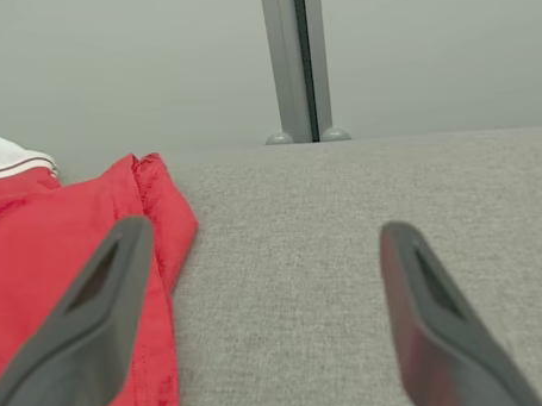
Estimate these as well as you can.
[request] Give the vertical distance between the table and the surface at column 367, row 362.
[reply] The surface at column 367, row 362 is 0 cm above the table.
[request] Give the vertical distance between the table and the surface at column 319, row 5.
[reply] Measured up from the table, the surface at column 319, row 5 is at 2 cm.
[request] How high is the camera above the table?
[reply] The camera is 18 cm above the table.
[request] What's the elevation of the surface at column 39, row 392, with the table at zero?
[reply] Measured up from the table, the surface at column 39, row 392 is at 13 cm.
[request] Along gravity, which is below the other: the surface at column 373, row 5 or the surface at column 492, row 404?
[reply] Of the surface at column 373, row 5 and the surface at column 492, row 404, the surface at column 373, row 5 is lower.
